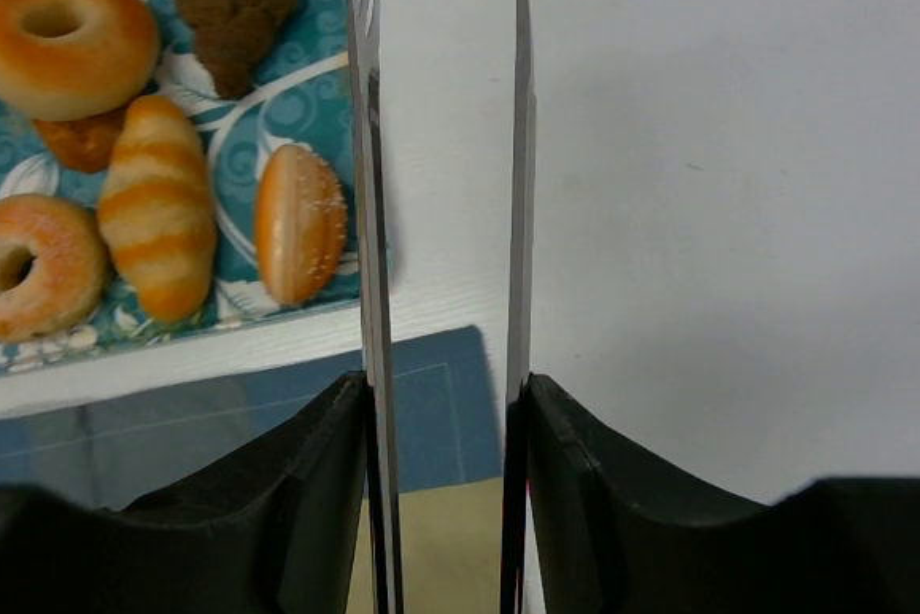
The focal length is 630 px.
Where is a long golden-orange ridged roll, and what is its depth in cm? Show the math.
Pixel: (154, 210)
Opposite edges: (140, 97), (169, 322)
Span in the image = sqrt((169 - 140)^2 + (322 - 97)^2) = 227 px
Actual span ≈ 13.0 cm
Depth = focal length * actual span / span in the image = 630 * 13.0 / 227 = 36.1 cm
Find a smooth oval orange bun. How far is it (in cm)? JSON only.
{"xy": [62, 45], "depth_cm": 32.6}
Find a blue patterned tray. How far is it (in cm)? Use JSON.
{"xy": [299, 101], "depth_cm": 36.8}
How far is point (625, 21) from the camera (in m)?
0.349
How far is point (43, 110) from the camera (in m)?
0.332
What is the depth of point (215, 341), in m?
0.365
